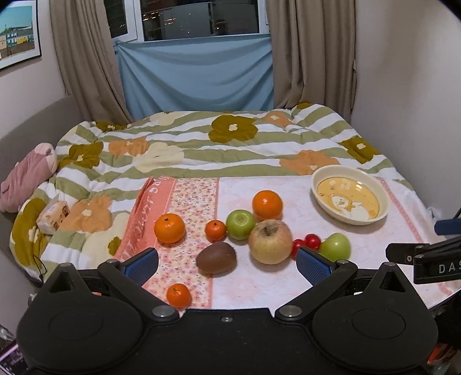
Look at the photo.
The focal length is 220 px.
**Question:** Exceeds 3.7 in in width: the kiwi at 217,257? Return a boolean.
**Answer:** False

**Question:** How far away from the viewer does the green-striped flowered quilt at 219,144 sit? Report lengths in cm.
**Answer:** Looking through the camera, the green-striped flowered quilt at 219,144 is about 103.7 cm away.

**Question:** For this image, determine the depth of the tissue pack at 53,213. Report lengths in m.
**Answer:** The distance between the lens and the tissue pack at 53,213 is 0.623 m.

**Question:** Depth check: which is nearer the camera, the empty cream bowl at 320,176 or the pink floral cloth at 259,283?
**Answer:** The empty cream bowl at 320,176 and the pink floral cloth at 259,283 differ in depth, and the closer of them is the pink floral cloth.

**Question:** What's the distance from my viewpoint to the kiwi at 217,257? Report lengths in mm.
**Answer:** Relative to the camera, the kiwi at 217,257 sits at a depth of 330 mm.

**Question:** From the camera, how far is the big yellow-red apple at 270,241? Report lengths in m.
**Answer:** The range from the camera to the big yellow-red apple at 270,241 is 0.315 m.

